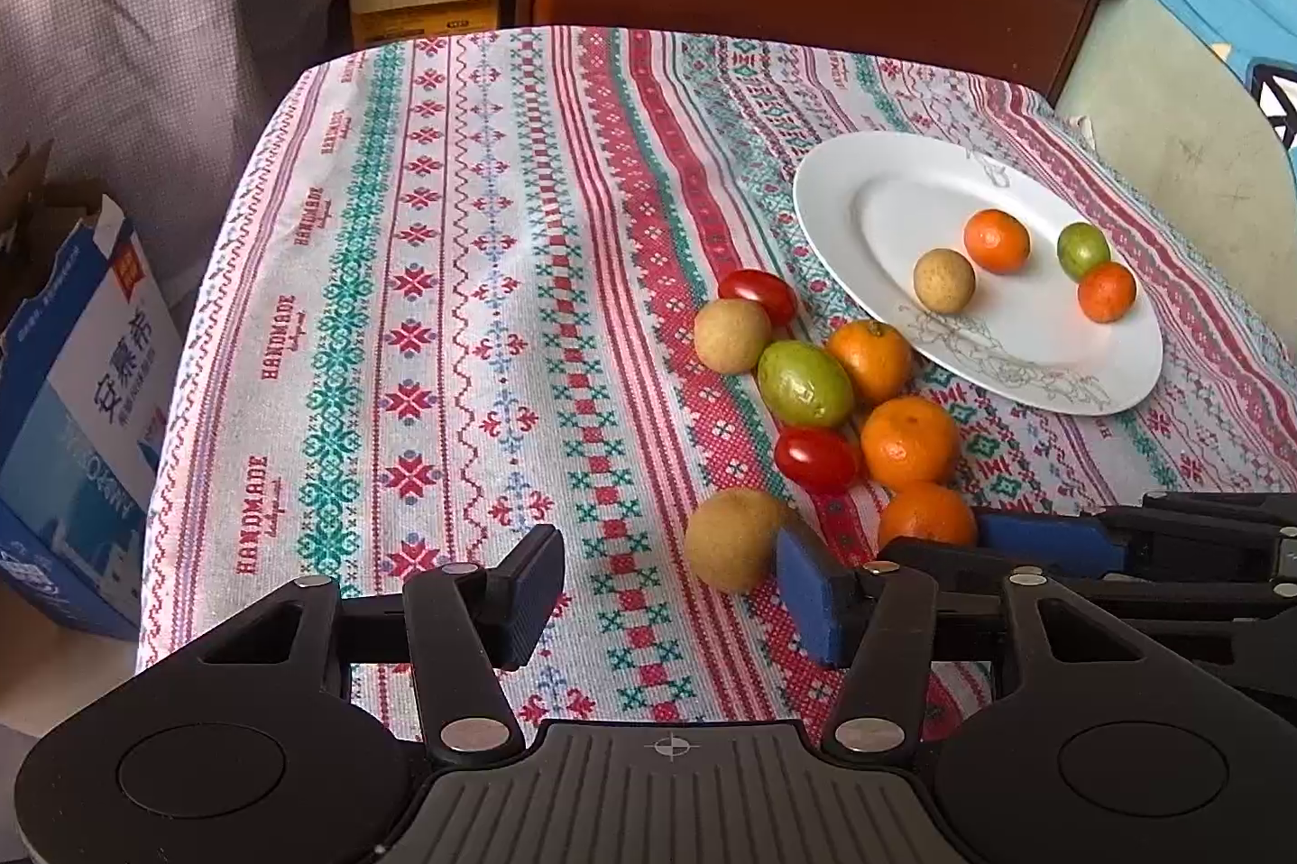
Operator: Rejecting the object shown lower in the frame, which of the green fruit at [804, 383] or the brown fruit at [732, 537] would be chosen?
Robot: the green fruit
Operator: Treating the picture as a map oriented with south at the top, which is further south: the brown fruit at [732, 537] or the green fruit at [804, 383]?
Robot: the green fruit
